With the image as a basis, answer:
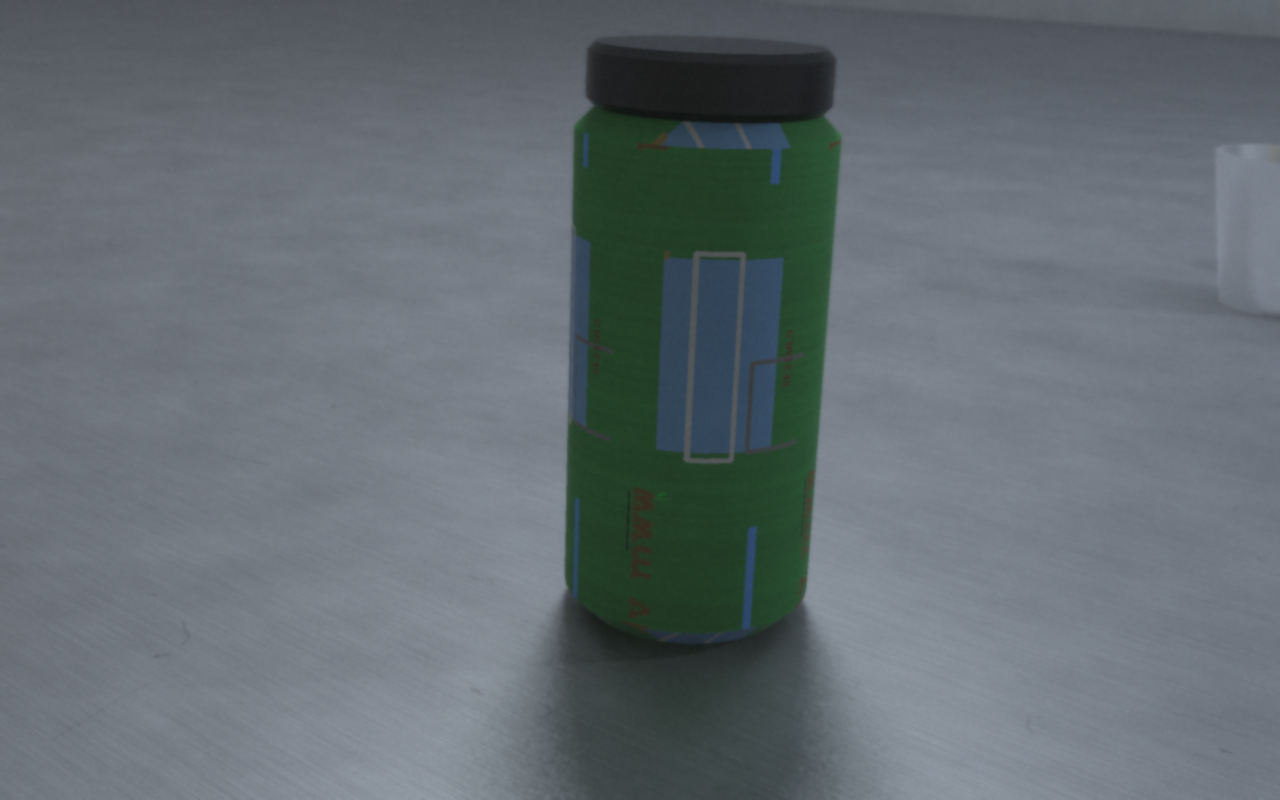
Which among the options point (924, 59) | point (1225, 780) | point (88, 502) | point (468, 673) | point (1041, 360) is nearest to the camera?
point (1225, 780)

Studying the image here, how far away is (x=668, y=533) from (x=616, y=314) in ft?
0.178

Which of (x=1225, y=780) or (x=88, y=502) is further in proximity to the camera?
(x=88, y=502)

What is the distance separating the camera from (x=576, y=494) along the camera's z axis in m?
0.359

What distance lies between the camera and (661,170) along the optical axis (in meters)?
0.318

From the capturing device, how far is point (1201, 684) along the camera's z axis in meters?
0.348

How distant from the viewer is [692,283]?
0.324 metres

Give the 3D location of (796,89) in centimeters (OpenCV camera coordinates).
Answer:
(3.5, -6.9, 31.9)

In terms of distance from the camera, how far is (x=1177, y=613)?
1.262ft

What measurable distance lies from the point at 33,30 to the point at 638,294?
2.095m

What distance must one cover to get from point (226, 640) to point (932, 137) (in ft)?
3.548

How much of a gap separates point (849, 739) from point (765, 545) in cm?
5.3

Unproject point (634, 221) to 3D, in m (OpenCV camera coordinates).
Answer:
(-0.001, -0.040, 0.324)

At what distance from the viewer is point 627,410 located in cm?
33.8

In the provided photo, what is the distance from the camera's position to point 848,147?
123.7cm

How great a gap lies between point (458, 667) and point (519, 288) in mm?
384

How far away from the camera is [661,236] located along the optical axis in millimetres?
322

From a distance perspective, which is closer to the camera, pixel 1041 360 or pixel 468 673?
pixel 468 673

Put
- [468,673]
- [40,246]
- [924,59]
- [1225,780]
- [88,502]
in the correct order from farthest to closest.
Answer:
1. [924,59]
2. [40,246]
3. [88,502]
4. [468,673]
5. [1225,780]

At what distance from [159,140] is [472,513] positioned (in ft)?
2.656

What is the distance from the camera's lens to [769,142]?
1.042ft

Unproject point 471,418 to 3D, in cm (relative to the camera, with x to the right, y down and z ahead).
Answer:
(-6.1, 0.7, 51.7)
